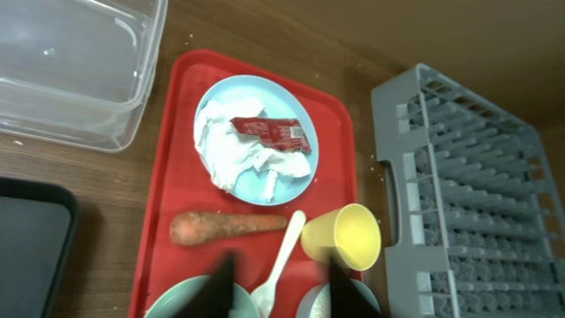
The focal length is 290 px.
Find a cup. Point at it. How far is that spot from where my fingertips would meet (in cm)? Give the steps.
Where the fingertips would meet: at (280, 261), depth ≈ 9.5 cm
Cup: at (344, 230), depth ≈ 38.1 cm
Ahead = object depth - fingertip depth = 38.1 - 9.5 = 28.6 cm
Right of the fingertips ≈ 8.3 cm
Down from the fingertips ≈ 6.1 cm
Total distance = sqrt(ahead^2 + right^2 + down^2) = sqrt(28.6^2 + 8.3^2 + 6.1^2) = 30.4 cm
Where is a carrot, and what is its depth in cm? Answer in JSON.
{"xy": [199, 228], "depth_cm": 29.7}
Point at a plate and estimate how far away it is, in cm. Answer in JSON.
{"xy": [238, 87], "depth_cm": 40.4}
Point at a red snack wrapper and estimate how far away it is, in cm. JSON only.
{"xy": [281, 133], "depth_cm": 38.5}
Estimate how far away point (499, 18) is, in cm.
50.7
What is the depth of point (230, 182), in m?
0.350
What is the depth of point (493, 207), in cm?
62.3
